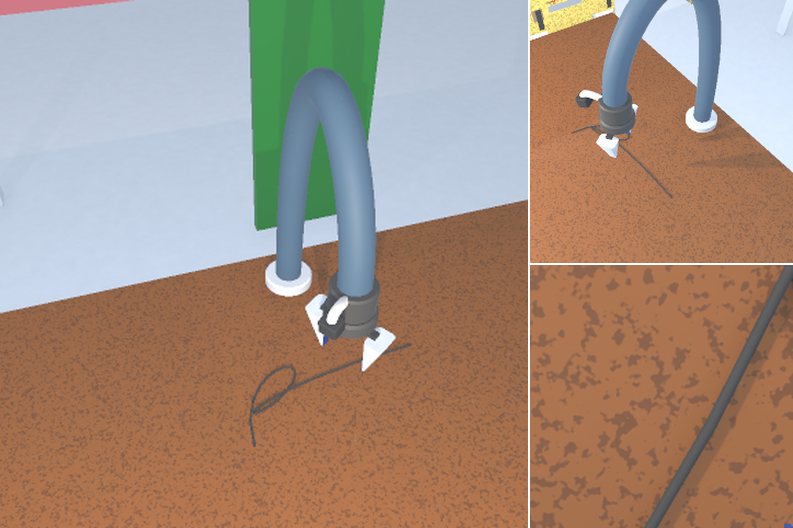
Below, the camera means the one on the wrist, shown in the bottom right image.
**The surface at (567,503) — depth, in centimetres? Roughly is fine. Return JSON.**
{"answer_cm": 22}

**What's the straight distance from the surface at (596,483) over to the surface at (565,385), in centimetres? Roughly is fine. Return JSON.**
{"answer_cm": 4}

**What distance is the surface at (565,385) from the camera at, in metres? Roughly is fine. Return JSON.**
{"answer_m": 0.21}

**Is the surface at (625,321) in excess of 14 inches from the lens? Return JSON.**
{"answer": false}

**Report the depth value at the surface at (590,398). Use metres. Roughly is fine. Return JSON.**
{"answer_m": 0.21}

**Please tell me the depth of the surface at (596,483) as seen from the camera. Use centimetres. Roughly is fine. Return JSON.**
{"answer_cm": 22}

